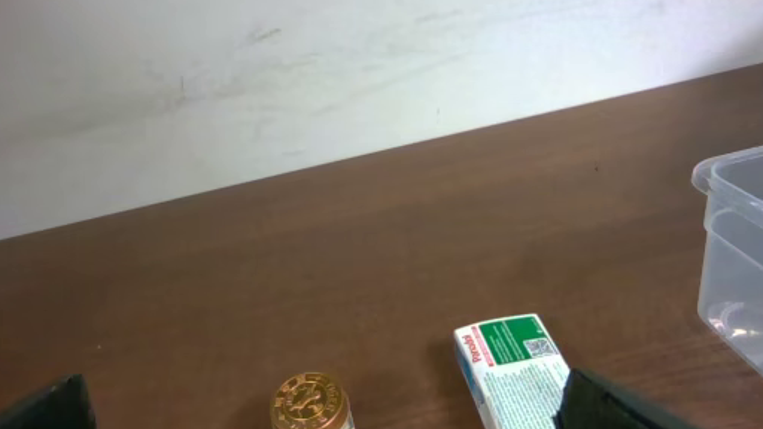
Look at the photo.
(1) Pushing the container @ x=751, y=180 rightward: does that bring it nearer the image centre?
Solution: no
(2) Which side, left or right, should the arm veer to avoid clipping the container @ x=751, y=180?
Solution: left
